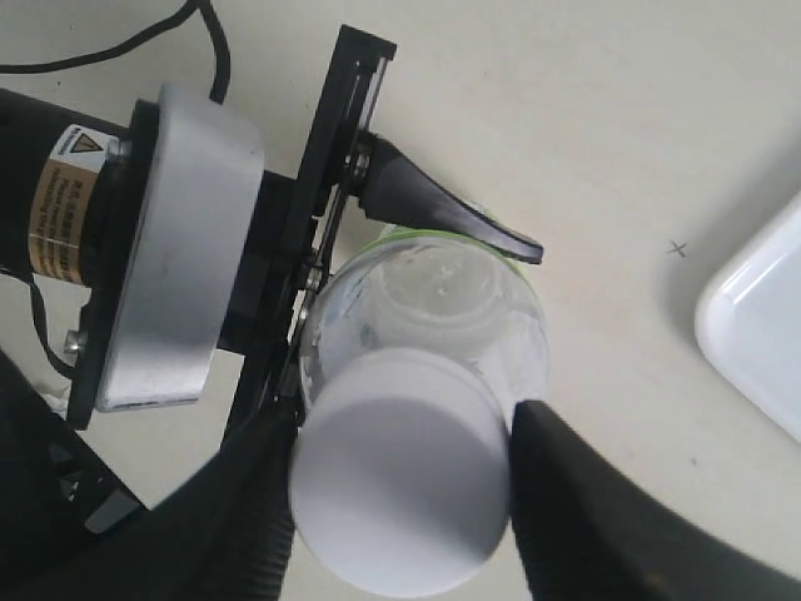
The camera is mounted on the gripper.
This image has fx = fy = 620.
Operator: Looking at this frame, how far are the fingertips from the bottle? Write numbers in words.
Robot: Two centimetres.
